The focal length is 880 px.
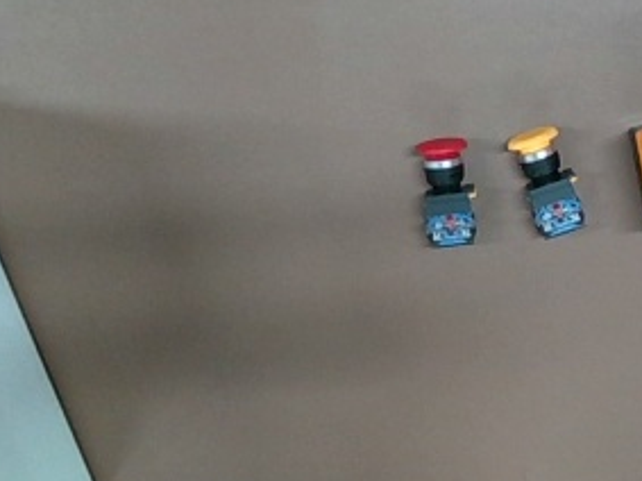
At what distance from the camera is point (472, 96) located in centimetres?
64.0

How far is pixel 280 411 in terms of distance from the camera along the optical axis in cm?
72.5

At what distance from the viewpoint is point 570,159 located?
25.08 inches

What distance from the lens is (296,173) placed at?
0.68 m

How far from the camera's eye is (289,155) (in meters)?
0.68

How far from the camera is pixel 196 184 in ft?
2.28

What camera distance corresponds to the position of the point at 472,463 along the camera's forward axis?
2.314ft

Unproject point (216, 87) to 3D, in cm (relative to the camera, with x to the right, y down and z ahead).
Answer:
(-7.6, -11.5, 67.4)

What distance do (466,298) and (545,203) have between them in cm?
10.3

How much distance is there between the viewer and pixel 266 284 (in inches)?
27.68

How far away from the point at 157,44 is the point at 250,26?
0.235 ft

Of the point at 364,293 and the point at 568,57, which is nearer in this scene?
the point at 568,57

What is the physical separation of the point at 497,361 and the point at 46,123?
15.37 inches

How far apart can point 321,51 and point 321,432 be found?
0.987 ft

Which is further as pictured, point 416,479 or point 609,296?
point 416,479

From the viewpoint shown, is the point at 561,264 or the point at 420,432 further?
the point at 420,432

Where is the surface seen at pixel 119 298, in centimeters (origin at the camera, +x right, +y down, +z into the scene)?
(-15.4, 4.4, 72.8)

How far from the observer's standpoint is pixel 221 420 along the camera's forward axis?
736 mm

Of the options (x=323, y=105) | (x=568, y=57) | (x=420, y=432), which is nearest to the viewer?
(x=568, y=57)

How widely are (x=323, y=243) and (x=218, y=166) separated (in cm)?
9.8

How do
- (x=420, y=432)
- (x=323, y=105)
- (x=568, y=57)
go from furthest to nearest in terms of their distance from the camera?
1. (x=420, y=432)
2. (x=323, y=105)
3. (x=568, y=57)

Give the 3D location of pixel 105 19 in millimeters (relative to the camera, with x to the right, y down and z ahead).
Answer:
(-157, -165, 678)

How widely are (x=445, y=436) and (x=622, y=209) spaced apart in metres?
0.23
